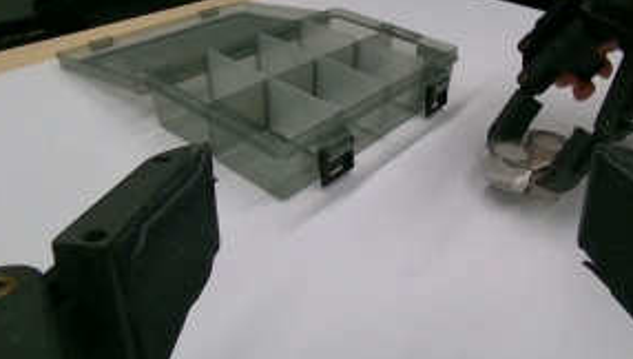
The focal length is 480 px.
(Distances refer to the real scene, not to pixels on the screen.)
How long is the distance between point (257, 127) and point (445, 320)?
144 millimetres

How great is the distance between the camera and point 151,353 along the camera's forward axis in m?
0.079

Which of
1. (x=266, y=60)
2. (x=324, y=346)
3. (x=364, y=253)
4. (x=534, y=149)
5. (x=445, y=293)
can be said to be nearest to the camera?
(x=324, y=346)

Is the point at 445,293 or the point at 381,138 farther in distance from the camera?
the point at 381,138

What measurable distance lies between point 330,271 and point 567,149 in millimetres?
144

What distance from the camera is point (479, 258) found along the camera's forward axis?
25.0 centimetres

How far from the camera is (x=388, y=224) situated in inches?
10.65

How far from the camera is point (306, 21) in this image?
0.405 meters

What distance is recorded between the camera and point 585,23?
0.259 m

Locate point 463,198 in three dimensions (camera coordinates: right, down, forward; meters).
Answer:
(0.091, 0.012, 0.289)

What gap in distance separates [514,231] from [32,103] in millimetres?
347

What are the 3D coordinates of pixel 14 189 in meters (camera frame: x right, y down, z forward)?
(-0.171, 0.005, 0.293)

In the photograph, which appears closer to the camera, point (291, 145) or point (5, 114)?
point (291, 145)

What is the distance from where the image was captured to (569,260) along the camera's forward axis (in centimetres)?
24.8

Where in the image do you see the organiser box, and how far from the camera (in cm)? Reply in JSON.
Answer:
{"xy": [288, 89], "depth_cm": 30.7}

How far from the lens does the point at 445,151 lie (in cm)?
33.0

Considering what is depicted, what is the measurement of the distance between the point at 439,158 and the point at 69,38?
368mm

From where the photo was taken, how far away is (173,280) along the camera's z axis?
0.086 m

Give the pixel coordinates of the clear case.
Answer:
(523, 158)
